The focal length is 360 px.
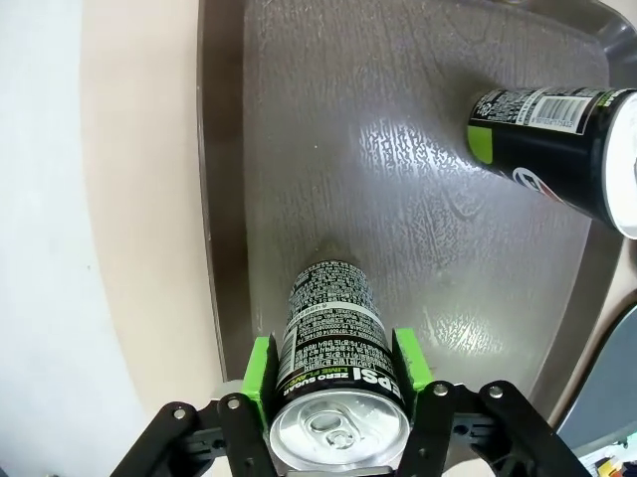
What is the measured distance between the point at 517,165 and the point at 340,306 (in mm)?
102

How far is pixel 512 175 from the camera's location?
15.7 centimetres

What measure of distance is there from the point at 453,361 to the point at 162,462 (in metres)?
0.23

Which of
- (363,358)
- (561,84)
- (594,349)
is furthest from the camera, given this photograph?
(594,349)

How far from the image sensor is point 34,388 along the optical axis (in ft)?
0.91

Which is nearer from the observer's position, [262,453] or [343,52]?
[262,453]

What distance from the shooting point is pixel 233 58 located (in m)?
0.17

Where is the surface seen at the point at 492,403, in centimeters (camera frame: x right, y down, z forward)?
(5.2, 4.8, 9.2)

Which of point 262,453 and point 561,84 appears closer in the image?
point 262,453

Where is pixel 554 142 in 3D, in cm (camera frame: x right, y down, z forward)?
(8.6, -3.7, 10.8)

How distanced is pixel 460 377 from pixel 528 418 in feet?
0.65

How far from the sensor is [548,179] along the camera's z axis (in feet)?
0.40

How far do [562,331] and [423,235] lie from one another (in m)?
0.17

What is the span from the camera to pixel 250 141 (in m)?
0.19

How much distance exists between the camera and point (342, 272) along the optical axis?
0.611 ft

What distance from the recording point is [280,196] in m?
0.20

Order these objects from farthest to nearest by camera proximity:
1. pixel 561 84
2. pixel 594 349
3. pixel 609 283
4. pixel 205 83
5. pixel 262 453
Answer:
1. pixel 594 349
2. pixel 609 283
3. pixel 561 84
4. pixel 205 83
5. pixel 262 453

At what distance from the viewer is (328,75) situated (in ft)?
0.59

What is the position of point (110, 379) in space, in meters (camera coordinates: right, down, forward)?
(-0.181, 0.118, 0.262)

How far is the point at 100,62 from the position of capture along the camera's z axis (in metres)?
0.17

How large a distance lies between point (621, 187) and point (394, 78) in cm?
13.2

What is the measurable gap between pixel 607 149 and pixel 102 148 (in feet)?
0.81
